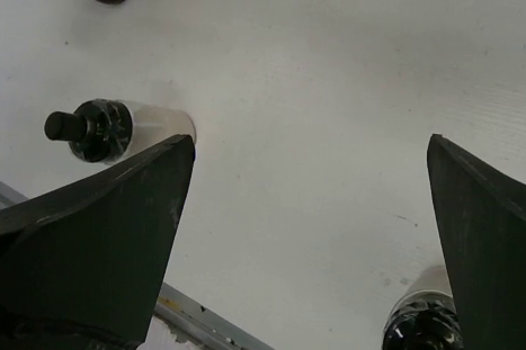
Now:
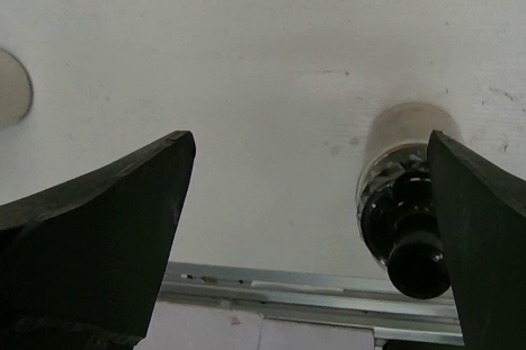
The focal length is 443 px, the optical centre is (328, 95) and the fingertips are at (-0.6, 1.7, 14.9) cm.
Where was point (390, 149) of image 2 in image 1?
[425, 291]
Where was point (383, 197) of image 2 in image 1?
[406, 322]
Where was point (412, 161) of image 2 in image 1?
[436, 304]
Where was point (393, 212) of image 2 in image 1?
[410, 337]
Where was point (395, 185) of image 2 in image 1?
[419, 316]
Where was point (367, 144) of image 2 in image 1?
[412, 285]
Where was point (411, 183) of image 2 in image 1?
[432, 321]
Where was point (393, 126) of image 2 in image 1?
[436, 279]
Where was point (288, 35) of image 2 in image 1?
[383, 180]
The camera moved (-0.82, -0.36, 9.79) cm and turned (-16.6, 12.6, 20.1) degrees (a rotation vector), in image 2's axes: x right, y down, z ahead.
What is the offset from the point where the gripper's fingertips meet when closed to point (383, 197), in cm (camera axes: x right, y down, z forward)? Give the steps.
Match in image 1: (406, 322)
Lens distortion: small
Without the rotation = (406, 322) rotated by (16.6, -12.6, -20.1) degrees = (350, 156)
Parallax in y = 156 − 197 = -41 px
Pixels from centre = 156 − 95 = 61 px
Depth = (focal length × move down − pixels from centre × move ahead) / parallax = (443 × (-0.36) − 61 × 9.79) / (-41) = (-159.48 − 597.19) / (-41) = -756.67 / (-41) = 18.5 cm
Right of the camera = (x − centre x) × depth / focal length = (383 − 328) × 18.5 / 443 = 2.3 cm
Down from the camera = (y − centre y) × depth / focal length = (197 − 95) × 18.5 / 443 = 4.3 cm
Offset = (right, down, depth) − fingertips = (2.3, 4.3, 18.5) − (-0.6, 1.7, 14.9) = (2.9, 2.6, 3.6) cm
If I closed now, would that point be between the fingertips? no
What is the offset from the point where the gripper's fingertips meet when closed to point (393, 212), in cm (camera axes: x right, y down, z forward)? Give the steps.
Match in image 1: (410, 337)
Lens distortion: small
Without the rotation = (410, 337) rotated by (16.6, -12.6, -20.1) degrees = (357, 166)
Parallax in y = 166 − 212 = -46 px
Pixels from centre = 166 − 95 = 71 px
Depth = (focal length × move down − pixels from centre × move ahead) / parallax = (443 × (-0.36) − 71 × 9.79) / (-46) = (-159.48 − 695.09) / (-46) = -854.57 / (-46) = 18.6 cm
Right of the camera = (x − centre x) × depth / focal length = (393 − 328) × 18.6 / 443 = 2.7 cm
Down from the camera = (y − centre y) × depth / focal length = (212 − 95) × 18.6 / 443 = 4.9 cm
Offset = (right, down, depth) − fingertips = (2.7, 4.9, 18.6) − (-0.6, 1.7, 14.9) = (3.3, 3.2, 3.7) cm
If I closed now, would that point be between the fingertips? no
